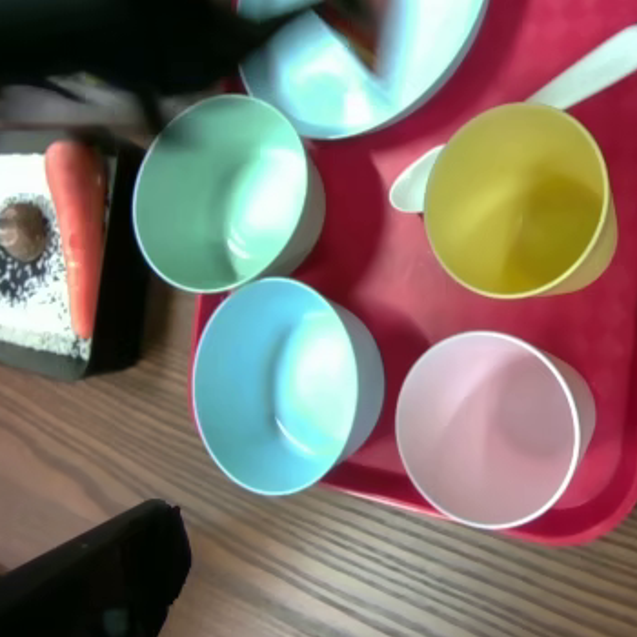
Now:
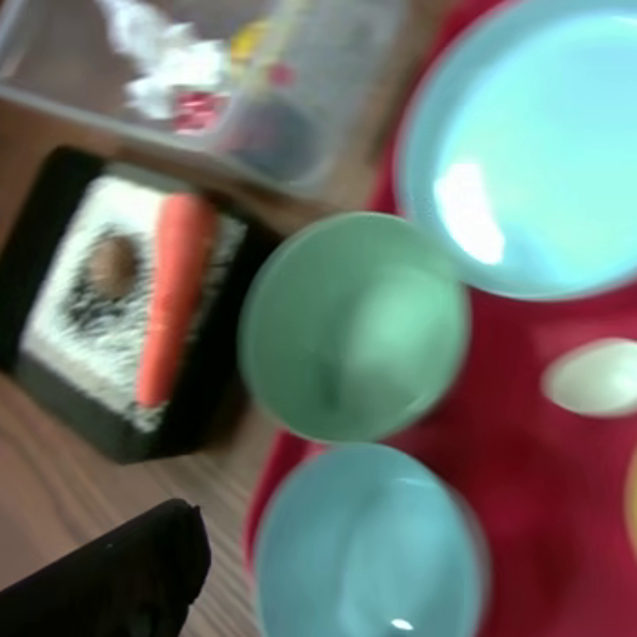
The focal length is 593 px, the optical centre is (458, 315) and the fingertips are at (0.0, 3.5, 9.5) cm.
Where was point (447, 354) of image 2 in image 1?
[308, 199]
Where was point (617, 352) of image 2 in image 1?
[441, 154]
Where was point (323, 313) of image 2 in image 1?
[200, 199]
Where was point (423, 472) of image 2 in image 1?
[310, 294]
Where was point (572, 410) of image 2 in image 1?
[413, 212]
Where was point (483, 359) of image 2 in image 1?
[341, 196]
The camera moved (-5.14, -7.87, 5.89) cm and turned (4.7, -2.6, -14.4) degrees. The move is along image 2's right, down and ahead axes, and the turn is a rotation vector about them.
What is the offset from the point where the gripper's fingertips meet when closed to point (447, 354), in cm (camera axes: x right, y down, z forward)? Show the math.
Same point in image 1: (308, 199)
Lens distortion: small
Without the rotation = (308, 199) rotated by (-4.7, 2.6, 14.4) degrees = (365, 220)
Parallax in y = 220 - 354 = -134 px
Pixels from centre = 220 - 315 = -95 px
Depth = (focal length * move down - pixels from centre * move ahead) / parallax = (593 * (-7.87) - (-95) * 5.89) / (-134) = (-4666.91 - (-559.55)) / (-134) = -4107.36 / (-134) = 30.7 cm
Right of the camera = (x - centre x) * depth / focal length = (447 - 458) * 30.7 / 593 = -0.6 cm
Down from the camera = (y - centre y) * depth / focal length = (354 - 315) * 30.7 / 593 = 2.0 cm
Offset = (right, down, depth) - fingertips = (-0.6, 2.0, 30.7) - (0.0, 3.5, 9.5) = (-0.6, -1.5, 21.2) cm
Is that point where the fingertips would close? no
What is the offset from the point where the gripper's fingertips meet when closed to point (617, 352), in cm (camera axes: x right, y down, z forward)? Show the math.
Same point in image 1: (441, 154)
Lens distortion: small
Without the rotation = (441, 154) rotated by (-4.7, 2.6, 14.4) degrees = (502, 209)
Parallax in y = 209 - 352 = -143 px
Pixels from centre = 209 - 315 = -106 px
Depth = (focal length * move down - pixels from centre * move ahead) / parallax = (593 * (-7.87) - (-106) * 5.89) / (-143) = (-4666.91 - (-624.34)) / (-143) = -4042.57 / (-143) = 28.3 cm
Right of the camera = (x - centre x) * depth / focal length = (617 - 458) * 28.3 / 593 = 7.6 cm
Down from the camera = (y - centre y) * depth / focal length = (352 - 315) * 28.3 / 593 = 1.8 cm
Offset = (right, down, depth) - fingertips = (7.6, 1.8, 28.3) - (0.0, 3.5, 9.5) = (7.6, -1.7, 18.8) cm
Is that point where the fingertips would close? no
